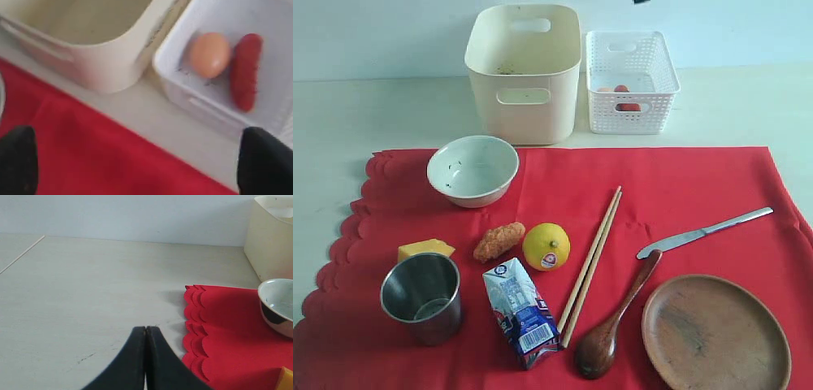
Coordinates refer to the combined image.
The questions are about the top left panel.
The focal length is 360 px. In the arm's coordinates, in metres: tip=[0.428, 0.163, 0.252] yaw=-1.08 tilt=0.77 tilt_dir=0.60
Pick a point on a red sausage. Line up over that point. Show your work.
Red sausage: at (247, 72)
Going straight down, the gripper lands at: (159, 191)
Gap right in the picture: about 0.098 m
Gap up in the picture: about 0.120 m
Picture right, in the arm's axes = (cos(yaw), sin(yaw)) = (cos(-1.08), sin(-1.08)) = (0.471, -0.882)
Picture up, in the arm's axes = (-sin(yaw), cos(yaw)) = (0.882, 0.471)
Move = gap right * picture right + gap up * picture up = 0.098 * (0.471, -0.882) + 0.120 * (0.882, 0.471) = (0.152, -0.030) m
Target = tip + move = (0.428, 0.163) + (0.152, -0.030) = (0.580, 0.133) m
Length of the move = sqrt(0.152^2 + (-0.030)^2) = 0.155 m
Lined up before moving (within 0.02 m)? 0.155 >= 0.02, so no
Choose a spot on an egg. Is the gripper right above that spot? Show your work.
Egg: at (209, 54)
Going straight down, the gripper lands at: (159, 191)
Gap right in the picture: about 0.057 m
Gap up in the picture: about 0.137 m
Picture right, in the arm's axes = (cos(yaw), sin(yaw)) = (cos(-1.08), sin(-1.08)) = (0.471, -0.882)
Picture up, in the arm's axes = (-sin(yaw), cos(yaw)) = (0.882, 0.471)
Move = gap right * picture right + gap up * picture up = 0.057 * (0.471, -0.882) + 0.137 * (0.882, 0.471) = (0.148, 0.014) m
Target = tip + move = (0.428, 0.163) + (0.148, 0.014) = (0.576, 0.177) m
Length of the move = sqrt(0.148^2 + 0.014^2) = 0.149 m
Lined up (within 0.02 m)? 0.149 >= 0.02, so no
